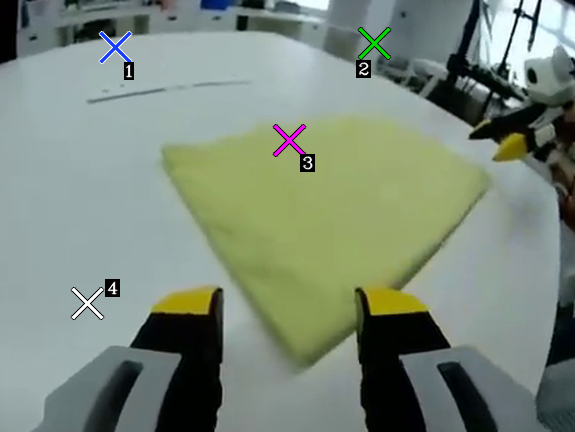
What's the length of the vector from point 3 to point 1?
25.3 inches.

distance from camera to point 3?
11.6 inches.

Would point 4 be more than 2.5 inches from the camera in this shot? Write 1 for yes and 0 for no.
1

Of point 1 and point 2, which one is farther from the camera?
Point 2.

